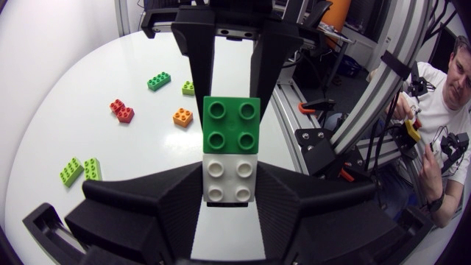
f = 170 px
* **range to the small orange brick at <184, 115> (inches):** 13.5
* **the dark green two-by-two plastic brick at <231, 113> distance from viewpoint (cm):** 9.1
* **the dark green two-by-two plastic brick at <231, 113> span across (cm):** 3.0
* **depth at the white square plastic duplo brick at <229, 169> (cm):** 9.0
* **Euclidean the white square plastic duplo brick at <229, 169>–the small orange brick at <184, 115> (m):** 0.271
